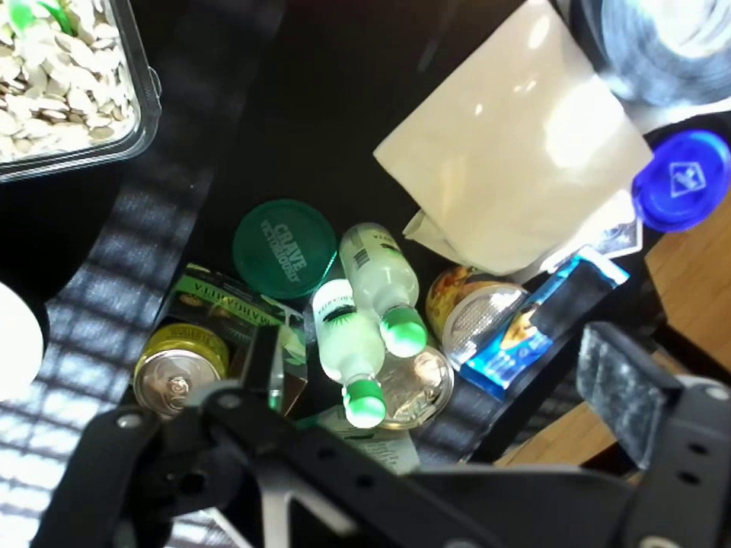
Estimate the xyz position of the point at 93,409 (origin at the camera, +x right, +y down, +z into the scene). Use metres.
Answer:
(-0.249, 0.124, 0.495)

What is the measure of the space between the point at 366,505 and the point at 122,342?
17.73 inches

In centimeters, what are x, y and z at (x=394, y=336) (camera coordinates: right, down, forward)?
(1.6, 3.7, 32.9)

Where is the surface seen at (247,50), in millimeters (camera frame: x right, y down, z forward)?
(-87, -164, 406)

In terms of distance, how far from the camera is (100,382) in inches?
19.17

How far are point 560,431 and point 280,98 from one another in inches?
44.18

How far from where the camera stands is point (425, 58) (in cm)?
42.5

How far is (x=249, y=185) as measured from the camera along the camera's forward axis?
17.39 inches

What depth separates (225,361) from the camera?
1.175ft

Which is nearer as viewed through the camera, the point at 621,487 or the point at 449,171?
the point at 621,487

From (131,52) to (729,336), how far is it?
1.59 m

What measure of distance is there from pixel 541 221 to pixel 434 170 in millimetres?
102

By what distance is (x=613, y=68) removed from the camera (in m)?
0.41

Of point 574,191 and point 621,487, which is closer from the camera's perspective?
point 621,487

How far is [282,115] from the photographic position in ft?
1.40

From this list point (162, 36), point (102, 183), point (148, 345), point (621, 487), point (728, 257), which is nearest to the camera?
point (621, 487)

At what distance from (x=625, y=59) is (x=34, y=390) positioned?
1.782 ft

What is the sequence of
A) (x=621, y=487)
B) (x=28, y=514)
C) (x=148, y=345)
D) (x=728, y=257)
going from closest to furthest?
(x=621, y=487)
(x=148, y=345)
(x=28, y=514)
(x=728, y=257)

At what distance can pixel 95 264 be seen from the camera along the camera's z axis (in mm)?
447

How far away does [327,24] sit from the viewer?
407 millimetres

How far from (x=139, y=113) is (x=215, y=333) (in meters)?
0.15

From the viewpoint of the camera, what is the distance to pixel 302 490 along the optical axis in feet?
0.28

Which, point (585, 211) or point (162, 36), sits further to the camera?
point (585, 211)
